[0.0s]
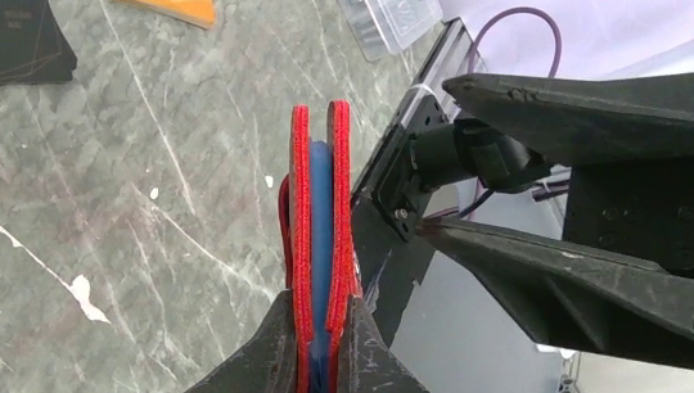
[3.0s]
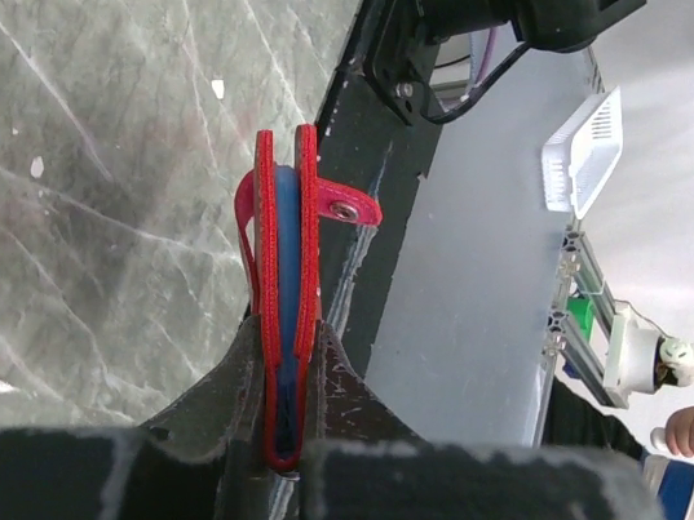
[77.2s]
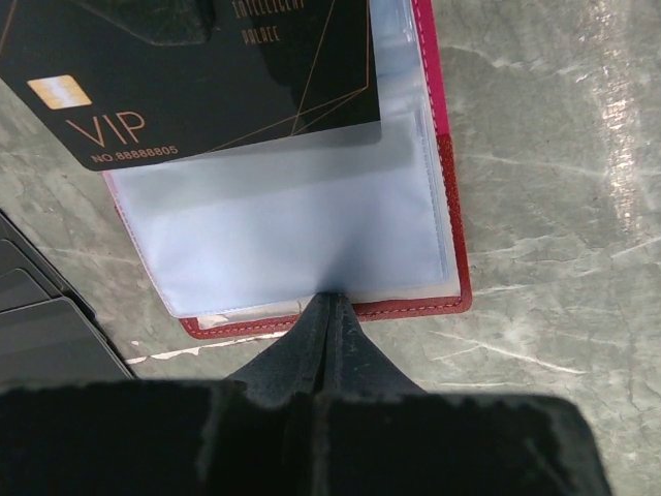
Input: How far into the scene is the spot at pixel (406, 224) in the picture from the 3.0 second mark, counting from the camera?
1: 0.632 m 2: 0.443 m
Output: 2
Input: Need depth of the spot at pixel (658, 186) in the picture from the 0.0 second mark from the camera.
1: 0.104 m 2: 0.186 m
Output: 2
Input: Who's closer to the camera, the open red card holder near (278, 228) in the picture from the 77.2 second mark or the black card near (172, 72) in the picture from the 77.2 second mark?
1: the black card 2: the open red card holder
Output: 1
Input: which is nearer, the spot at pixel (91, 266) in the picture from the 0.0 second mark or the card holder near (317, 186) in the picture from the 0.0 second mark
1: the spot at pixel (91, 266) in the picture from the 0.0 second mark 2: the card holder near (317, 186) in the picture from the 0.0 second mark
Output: 2
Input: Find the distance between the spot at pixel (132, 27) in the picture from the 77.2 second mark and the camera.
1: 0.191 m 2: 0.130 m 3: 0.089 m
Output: 3
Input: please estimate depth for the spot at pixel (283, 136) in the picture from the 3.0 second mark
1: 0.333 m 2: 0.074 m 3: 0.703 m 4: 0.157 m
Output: 1
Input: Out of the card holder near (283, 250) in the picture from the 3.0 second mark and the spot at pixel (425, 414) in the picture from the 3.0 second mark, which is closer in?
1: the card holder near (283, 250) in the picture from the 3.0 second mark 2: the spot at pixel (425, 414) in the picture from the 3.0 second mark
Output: 1
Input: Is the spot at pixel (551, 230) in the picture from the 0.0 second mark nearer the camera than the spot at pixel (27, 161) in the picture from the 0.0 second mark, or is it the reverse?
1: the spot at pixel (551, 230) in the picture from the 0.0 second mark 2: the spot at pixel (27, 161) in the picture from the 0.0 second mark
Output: 2
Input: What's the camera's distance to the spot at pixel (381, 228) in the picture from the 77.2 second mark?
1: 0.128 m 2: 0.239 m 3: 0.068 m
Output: 1
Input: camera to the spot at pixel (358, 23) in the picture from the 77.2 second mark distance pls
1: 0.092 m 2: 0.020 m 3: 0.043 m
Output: 1
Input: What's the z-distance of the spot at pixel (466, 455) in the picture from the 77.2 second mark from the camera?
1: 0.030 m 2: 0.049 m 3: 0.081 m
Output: 1
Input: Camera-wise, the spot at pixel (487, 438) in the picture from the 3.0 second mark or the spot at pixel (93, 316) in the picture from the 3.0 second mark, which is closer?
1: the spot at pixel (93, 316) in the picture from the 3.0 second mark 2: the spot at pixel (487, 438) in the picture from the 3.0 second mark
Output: 1
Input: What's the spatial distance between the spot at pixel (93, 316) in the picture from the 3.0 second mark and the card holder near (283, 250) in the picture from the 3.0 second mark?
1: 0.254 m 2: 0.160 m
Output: 2
